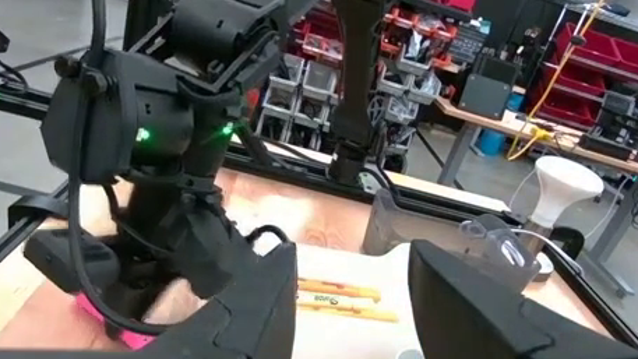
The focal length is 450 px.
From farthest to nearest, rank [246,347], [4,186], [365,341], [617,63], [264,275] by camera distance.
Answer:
[617,63], [4,186], [365,341], [264,275], [246,347]

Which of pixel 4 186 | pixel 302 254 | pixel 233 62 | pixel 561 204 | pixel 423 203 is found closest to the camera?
pixel 233 62

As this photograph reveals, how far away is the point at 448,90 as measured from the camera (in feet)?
7.89

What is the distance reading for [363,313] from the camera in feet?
1.54

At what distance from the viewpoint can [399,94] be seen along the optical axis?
2.24 m

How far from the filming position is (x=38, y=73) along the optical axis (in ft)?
10.09

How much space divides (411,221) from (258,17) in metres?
0.52

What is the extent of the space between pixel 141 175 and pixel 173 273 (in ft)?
0.30

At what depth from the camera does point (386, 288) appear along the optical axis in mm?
501

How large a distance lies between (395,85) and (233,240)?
1988mm

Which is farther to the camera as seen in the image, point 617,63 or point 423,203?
point 617,63

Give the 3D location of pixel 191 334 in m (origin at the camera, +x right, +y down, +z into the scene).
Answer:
(-0.018, 0.021, 0.061)

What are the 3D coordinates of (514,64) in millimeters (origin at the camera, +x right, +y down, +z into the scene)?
(992, -581, 2316)

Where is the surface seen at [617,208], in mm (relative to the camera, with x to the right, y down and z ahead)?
(1798, 178, 2747)

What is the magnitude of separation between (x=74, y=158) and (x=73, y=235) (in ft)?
0.17

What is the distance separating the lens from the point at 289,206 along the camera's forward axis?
2.215 ft

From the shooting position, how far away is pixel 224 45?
29.1 centimetres

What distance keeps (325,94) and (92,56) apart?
215.1 centimetres

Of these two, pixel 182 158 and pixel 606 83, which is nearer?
pixel 182 158

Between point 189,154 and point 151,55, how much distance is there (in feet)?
0.23

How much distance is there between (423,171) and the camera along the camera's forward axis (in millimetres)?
3160

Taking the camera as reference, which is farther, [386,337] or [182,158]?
[386,337]

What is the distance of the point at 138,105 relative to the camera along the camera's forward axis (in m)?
0.25
